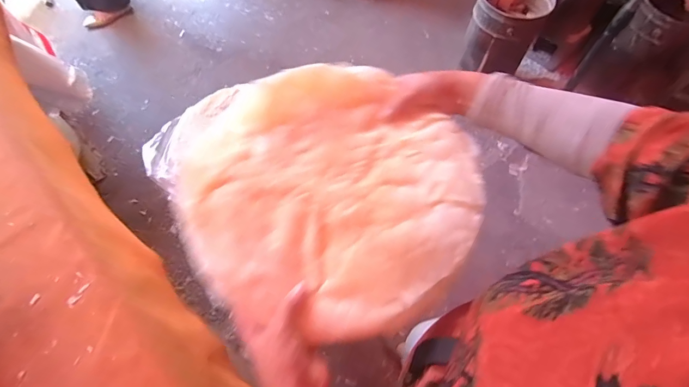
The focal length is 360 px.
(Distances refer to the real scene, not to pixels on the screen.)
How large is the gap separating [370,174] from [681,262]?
0.997 ft

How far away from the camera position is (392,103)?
0.507 m

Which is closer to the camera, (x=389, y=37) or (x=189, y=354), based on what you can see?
(x=189, y=354)

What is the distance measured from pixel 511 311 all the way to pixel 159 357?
47.6 cm

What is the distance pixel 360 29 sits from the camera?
1989 millimetres

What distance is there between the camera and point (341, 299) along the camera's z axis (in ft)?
1.272

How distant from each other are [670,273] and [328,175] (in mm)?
331

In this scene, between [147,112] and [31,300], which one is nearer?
[31,300]

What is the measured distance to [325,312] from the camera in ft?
1.257

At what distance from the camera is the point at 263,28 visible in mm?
1933

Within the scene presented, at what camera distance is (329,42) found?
1.954m

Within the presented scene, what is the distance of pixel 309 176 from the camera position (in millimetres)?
451

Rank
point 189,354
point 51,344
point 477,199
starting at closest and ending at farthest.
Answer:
point 477,199 < point 51,344 < point 189,354

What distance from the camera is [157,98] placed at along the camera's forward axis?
5.575 ft

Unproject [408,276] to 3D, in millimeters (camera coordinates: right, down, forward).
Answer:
(70, 90, 390)

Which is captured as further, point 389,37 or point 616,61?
point 389,37

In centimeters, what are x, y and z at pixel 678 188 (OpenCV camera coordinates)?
(25.6, -0.4, 27.0)

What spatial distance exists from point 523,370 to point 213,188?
357 millimetres

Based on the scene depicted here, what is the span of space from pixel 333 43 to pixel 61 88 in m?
1.244

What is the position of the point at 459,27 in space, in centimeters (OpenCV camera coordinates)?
(67.1, -96.8, 208.2)

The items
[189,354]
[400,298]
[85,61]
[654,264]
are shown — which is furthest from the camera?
[85,61]

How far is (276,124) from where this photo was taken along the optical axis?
48.1cm

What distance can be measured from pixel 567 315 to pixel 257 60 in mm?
1818
